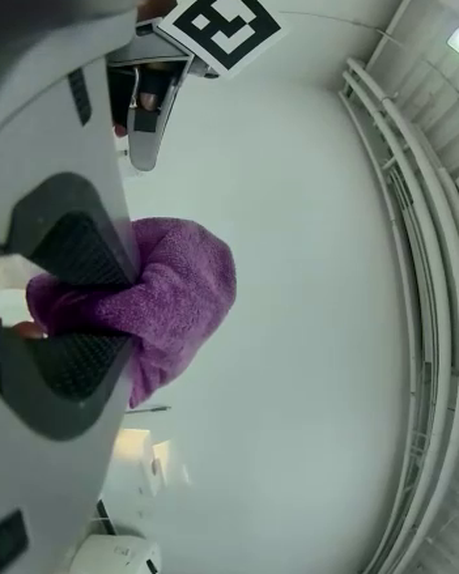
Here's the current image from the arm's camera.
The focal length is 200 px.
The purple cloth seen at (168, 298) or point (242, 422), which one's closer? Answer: The purple cloth seen at (168, 298).
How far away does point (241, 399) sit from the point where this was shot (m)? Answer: Around 1.139 metres.
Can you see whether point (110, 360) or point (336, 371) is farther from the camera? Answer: Point (336, 371).
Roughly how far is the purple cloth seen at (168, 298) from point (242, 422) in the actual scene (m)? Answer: Around 1.332 metres.
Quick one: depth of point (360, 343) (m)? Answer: Around 1.233 metres.
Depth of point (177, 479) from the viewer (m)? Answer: Around 0.994 metres.
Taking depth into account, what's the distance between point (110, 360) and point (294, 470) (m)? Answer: Around 1.665 metres.
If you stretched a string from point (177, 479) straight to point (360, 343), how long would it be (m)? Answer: Around 1.645 metres.
